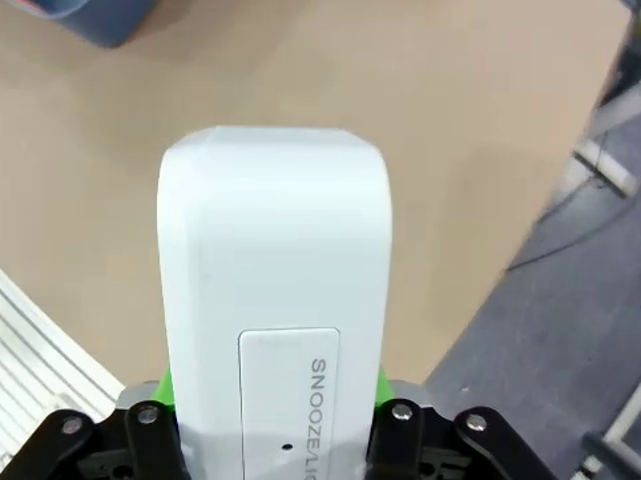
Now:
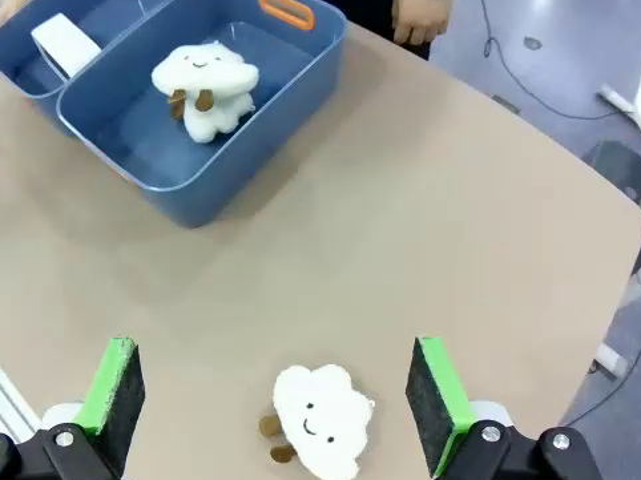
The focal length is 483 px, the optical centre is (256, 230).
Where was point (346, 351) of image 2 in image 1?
hidden
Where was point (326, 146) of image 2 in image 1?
out of view
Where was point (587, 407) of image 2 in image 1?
[594, 224]
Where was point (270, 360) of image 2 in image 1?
hidden
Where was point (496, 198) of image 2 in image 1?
out of view
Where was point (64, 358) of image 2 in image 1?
[11, 200]
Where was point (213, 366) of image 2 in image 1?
[144, 182]
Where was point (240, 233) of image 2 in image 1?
[160, 44]
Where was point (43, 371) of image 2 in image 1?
out of view
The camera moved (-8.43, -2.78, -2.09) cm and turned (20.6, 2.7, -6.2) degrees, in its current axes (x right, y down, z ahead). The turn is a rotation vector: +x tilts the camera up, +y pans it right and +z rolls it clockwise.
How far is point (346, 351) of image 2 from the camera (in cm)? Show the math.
In image 1: hidden, so can't triangulate
Depth ≈ 42.2 cm
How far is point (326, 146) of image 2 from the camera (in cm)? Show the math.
In image 1: out of view, so can't triangulate
Depth ≈ 51.2 cm
